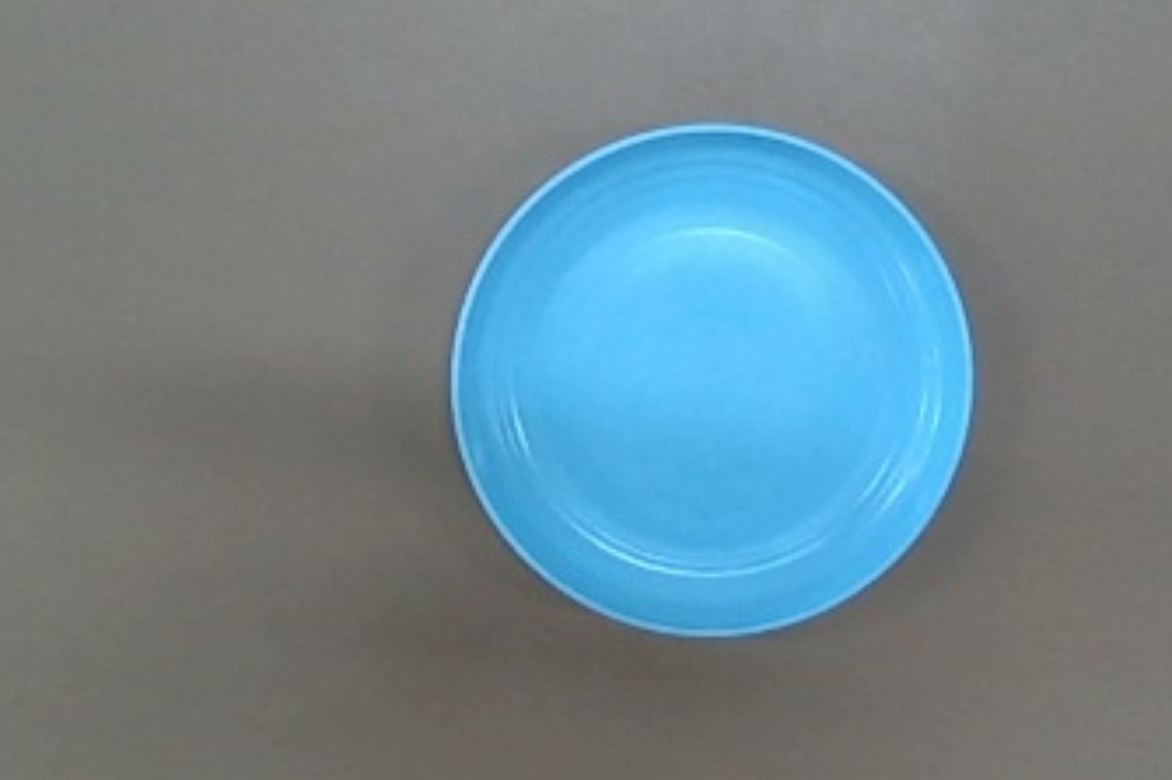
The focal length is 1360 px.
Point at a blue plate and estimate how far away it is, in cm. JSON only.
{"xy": [715, 334], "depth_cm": 52.7}
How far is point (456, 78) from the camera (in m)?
0.514
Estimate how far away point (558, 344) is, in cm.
52.6
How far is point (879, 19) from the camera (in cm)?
51.1
